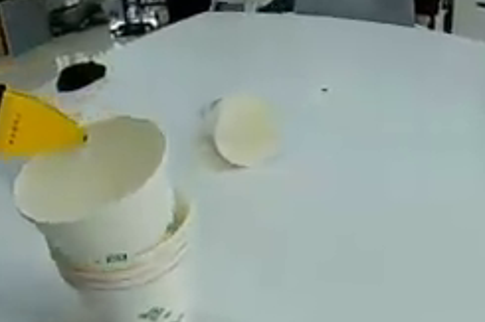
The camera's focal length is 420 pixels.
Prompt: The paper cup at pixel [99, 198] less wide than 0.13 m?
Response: Yes

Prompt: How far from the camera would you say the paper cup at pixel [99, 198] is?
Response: About 16.3 cm

